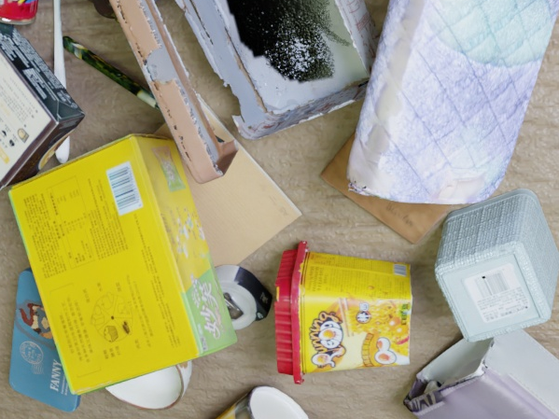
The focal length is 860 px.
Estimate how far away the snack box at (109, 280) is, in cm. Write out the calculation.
Edges: (87, 154), (155, 371)
Physical span ≈ 21.5 cm
Apparent span = √((155 − 87)² + (371 − 154)²) = 227 px
Distance = focal length × physical span ÷ apparent span = 860 × 21.5 ÷ 227 = 81.5 cm
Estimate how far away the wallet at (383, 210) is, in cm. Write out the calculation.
Edges: (333, 157), (436, 226)
Physical span ≈ 11.3 cm
Apparent span = √((436 − 333)² + (226 − 157)²) = 124 px
Distance = focal length × physical span ÷ apparent span = 860 × 11.3 ÷ 124 = 78.4 cm
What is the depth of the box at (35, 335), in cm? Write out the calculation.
Edges: (20, 273), (73, 411)
Physical span ≈ 16.3 cm
Apparent span = √((73 − 20)² + (411 − 273)²) = 148 px
Distance = focal length × physical span ÷ apparent span = 860 × 16.3 ÷ 148 = 94.7 cm
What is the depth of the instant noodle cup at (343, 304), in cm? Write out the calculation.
Edges: (300, 241), (300, 383)
Physical span ≈ 13.5 cm
Apparent span = 383 − 241 = 142 px
Distance = focal length × physical span ÷ apparent span = 860 × 13.5 ÷ 142 = 81.8 cm
